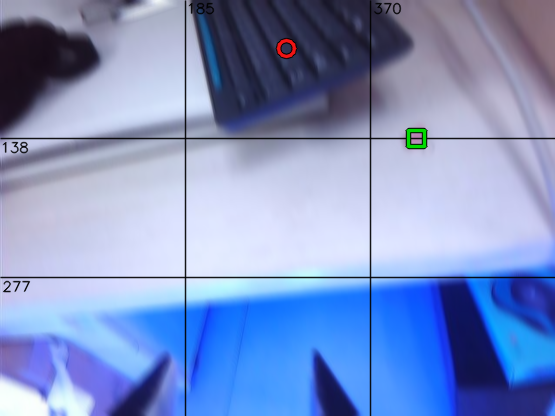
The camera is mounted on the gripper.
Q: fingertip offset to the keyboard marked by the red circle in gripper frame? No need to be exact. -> Right: 1cm; up: 3cm; forward: 26cm
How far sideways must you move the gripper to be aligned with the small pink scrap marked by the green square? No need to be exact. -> Right: 11cm
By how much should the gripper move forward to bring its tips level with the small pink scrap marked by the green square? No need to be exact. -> 22cm
